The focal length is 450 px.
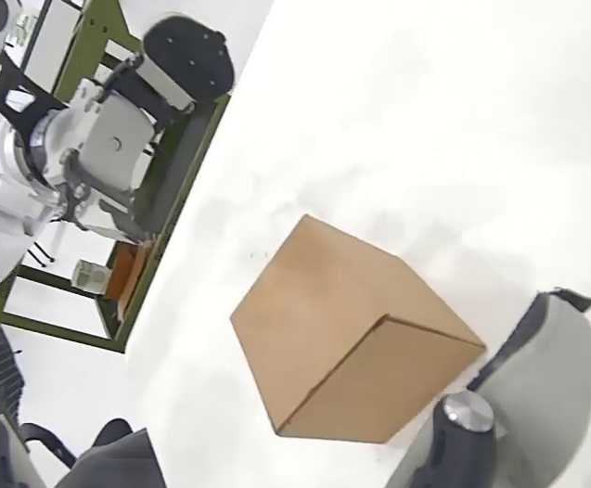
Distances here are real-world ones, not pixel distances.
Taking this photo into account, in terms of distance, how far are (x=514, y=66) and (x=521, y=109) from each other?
0.03m

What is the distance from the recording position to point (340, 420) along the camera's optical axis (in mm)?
211

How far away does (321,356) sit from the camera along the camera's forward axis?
0.631 feet

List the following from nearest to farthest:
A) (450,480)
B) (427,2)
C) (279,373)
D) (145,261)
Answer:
(450,480), (279,373), (427,2), (145,261)

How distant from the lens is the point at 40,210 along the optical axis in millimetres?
363

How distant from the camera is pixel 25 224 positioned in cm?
38.2

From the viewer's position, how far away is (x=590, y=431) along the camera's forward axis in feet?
0.60

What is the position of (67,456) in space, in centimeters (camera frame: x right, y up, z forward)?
(-49.7, -46.3, 86.8)

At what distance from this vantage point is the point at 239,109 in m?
0.53

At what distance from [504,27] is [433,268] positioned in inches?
6.06

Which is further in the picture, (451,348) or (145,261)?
(145,261)

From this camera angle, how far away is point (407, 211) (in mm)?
294

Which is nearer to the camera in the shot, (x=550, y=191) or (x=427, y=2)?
(x=550, y=191)

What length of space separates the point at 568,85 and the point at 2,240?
43.0 centimetres

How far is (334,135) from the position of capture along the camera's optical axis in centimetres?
37.7

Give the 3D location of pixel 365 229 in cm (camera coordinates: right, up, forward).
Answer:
(4.7, 1.0, 31.7)

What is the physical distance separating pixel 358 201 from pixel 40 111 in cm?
24.1

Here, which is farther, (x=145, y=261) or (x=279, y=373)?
(x=145, y=261)

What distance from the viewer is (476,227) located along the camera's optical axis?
0.25 metres

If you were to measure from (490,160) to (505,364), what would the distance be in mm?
200

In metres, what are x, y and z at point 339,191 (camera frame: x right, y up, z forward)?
(0.032, 0.040, 0.351)

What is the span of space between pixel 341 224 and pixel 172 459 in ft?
0.95

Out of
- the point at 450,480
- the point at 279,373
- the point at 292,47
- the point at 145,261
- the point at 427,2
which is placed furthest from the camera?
the point at 145,261
